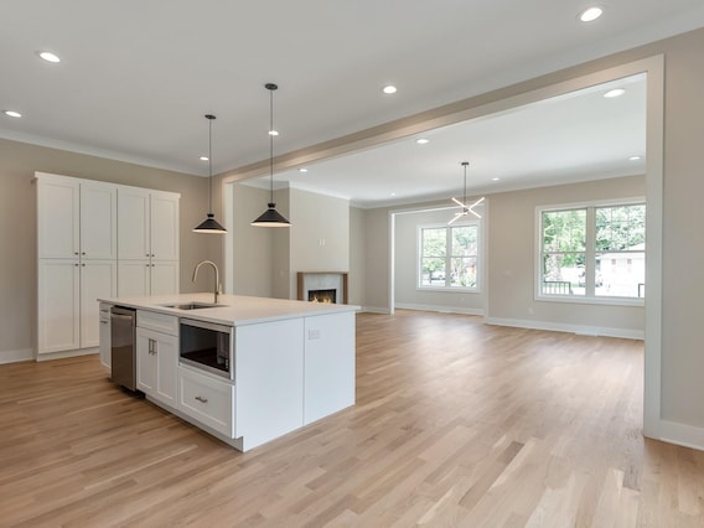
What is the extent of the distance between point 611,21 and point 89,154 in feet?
20.1

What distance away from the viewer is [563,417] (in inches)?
120

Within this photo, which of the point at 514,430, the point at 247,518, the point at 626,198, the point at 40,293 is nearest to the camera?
the point at 247,518

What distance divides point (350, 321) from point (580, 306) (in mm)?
5576

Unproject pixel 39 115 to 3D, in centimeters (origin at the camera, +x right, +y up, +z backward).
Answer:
(-346, 164, -426)

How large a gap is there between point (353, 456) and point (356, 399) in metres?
1.01

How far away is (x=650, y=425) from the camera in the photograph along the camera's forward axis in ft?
8.63

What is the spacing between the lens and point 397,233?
11.1 m

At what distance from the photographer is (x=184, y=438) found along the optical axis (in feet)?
8.87

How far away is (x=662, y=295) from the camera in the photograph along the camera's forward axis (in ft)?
8.45

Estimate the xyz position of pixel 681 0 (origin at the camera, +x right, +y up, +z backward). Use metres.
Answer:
(2.05, 1.64, -2.34)

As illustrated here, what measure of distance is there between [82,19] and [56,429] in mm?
2909

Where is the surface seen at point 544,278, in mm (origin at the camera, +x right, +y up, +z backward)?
(3777, -279, -7389)

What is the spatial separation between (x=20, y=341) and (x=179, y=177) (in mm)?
3135

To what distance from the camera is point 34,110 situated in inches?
162

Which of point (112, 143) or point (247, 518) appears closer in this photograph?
point (247, 518)

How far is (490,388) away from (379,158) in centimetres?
361

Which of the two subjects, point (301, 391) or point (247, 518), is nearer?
point (247, 518)

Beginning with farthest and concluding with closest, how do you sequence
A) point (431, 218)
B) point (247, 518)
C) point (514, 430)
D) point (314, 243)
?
1. point (431, 218)
2. point (314, 243)
3. point (514, 430)
4. point (247, 518)

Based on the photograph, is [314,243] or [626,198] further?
[314,243]

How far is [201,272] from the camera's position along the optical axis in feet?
21.7

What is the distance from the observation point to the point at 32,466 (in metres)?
2.32

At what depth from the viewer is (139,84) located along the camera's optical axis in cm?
352
